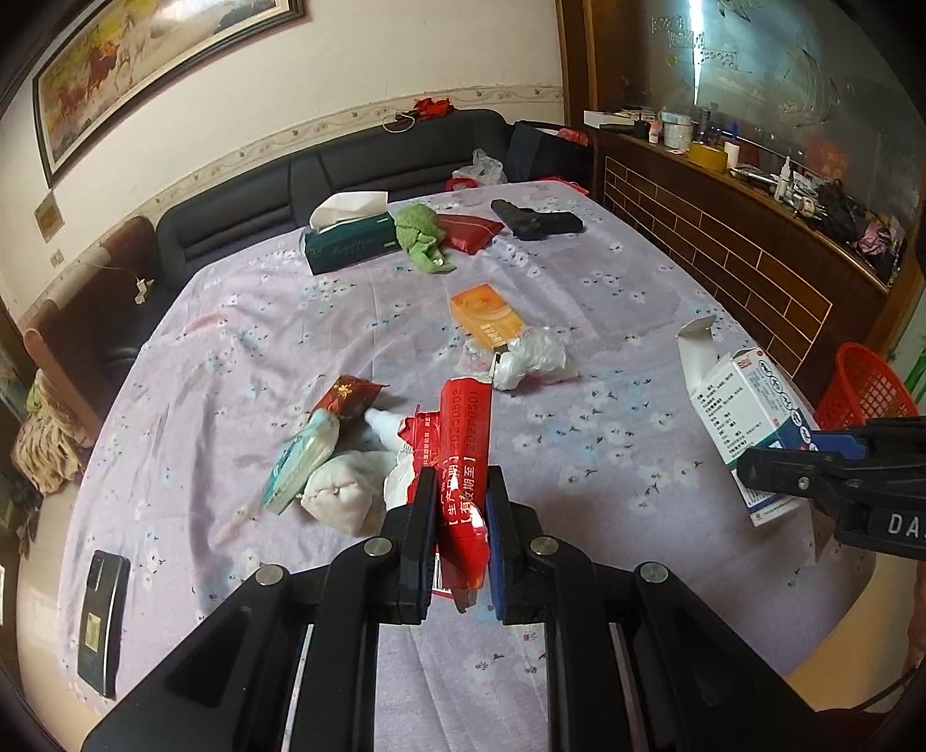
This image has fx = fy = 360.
the crumpled tissue distance from viewpoint (cm):
19.6
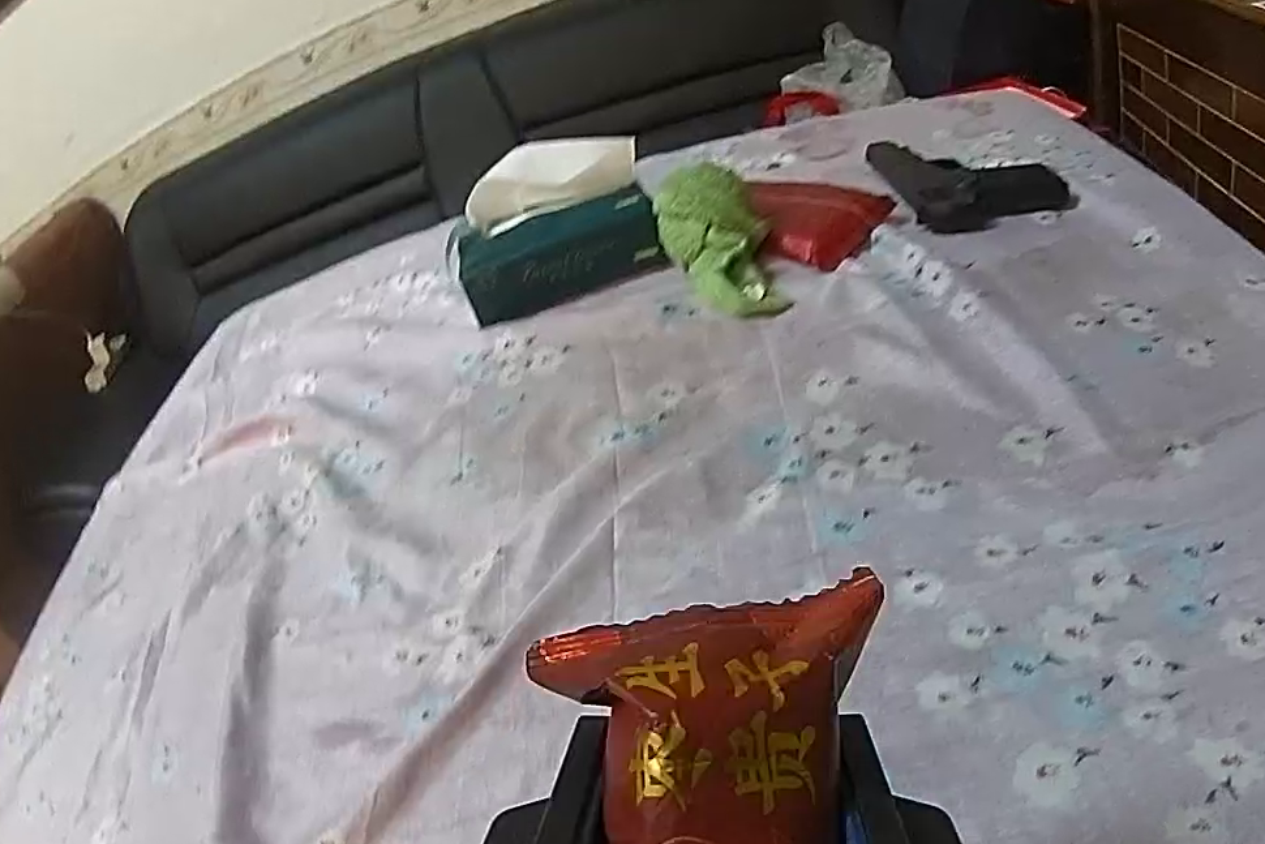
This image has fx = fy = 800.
the tissue box distance from viewpoint (cm):
50.9
